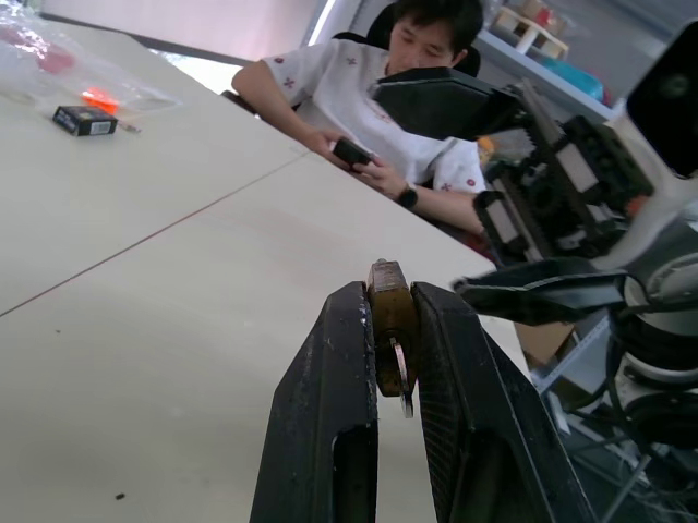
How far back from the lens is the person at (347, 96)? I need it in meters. approximately 1.041 meters
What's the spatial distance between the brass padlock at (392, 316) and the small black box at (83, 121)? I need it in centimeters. approximately 42.4 centimeters
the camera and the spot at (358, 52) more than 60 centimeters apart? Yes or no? yes
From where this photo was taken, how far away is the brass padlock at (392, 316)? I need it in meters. approximately 0.091 meters
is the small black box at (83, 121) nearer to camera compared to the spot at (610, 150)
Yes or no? no
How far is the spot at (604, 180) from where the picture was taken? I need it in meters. approximately 0.147 meters
